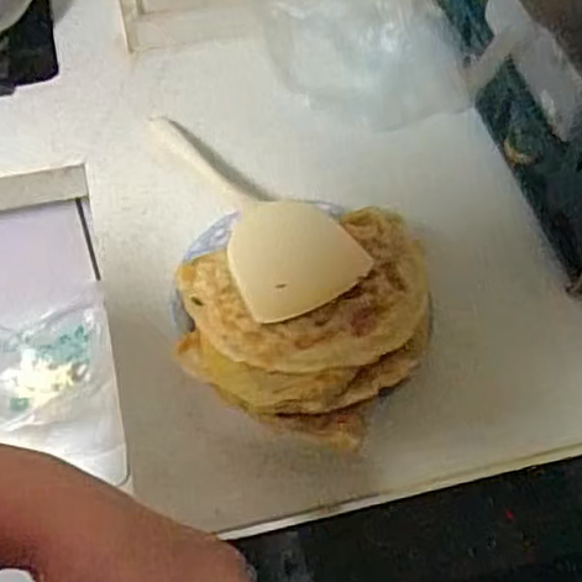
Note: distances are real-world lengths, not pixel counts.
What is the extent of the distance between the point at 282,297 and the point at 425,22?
400 mm

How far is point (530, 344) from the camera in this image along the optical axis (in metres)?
0.667

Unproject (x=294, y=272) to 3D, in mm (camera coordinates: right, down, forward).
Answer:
(3, -14, 567)

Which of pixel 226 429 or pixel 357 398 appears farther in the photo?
pixel 226 429

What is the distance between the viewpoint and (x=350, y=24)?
817 millimetres

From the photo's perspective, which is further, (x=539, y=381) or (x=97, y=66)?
(x=97, y=66)

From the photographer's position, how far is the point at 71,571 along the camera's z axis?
33.0 cm

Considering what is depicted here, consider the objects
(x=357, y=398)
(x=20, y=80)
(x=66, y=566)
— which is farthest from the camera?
(x=20, y=80)

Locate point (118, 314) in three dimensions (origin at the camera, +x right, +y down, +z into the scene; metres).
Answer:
(-0.145, 0.019, 0.653)

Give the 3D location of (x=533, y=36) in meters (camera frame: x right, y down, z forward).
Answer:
(0.206, -0.217, 0.657)

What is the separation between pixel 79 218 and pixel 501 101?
0.435 meters

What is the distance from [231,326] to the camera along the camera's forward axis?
55.9 cm

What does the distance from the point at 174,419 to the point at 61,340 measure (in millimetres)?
458

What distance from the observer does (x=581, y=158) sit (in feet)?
2.077

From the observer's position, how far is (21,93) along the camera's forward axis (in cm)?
79.6

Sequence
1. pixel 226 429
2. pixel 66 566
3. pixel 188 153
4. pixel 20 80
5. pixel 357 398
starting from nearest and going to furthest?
pixel 66 566 → pixel 357 398 → pixel 226 429 → pixel 188 153 → pixel 20 80

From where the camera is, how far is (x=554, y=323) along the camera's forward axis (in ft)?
2.209

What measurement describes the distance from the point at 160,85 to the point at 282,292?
1.152 ft

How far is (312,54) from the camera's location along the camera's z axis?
2.676 ft

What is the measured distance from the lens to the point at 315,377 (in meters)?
0.525

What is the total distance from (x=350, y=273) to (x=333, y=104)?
29.2cm

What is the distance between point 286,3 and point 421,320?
0.437m

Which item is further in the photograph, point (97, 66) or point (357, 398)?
point (97, 66)
